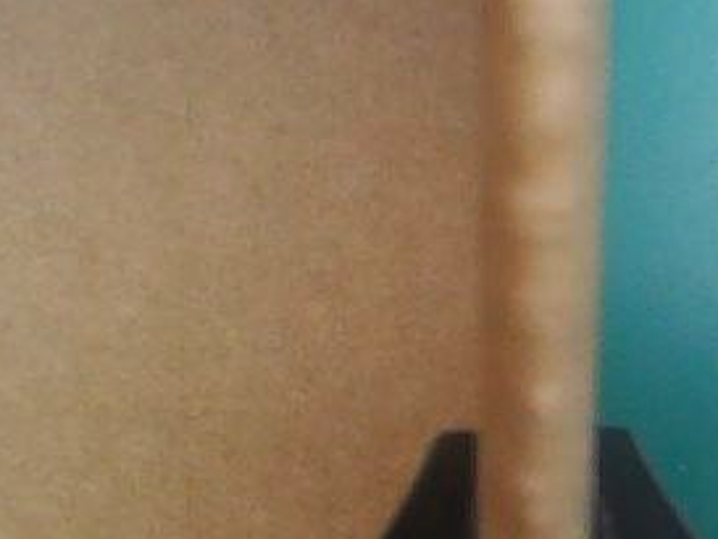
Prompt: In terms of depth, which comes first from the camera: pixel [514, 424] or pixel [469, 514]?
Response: pixel [514, 424]

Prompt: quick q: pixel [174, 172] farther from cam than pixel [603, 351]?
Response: no

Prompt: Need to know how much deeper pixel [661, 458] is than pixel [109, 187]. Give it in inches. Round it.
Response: 7 in

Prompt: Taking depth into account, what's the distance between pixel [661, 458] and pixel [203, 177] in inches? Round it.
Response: 9 in

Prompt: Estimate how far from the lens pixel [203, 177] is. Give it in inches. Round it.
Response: 7 in

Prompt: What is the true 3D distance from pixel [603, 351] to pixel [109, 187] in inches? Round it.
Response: 9 in

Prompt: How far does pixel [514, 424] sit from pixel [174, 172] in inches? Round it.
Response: 4 in

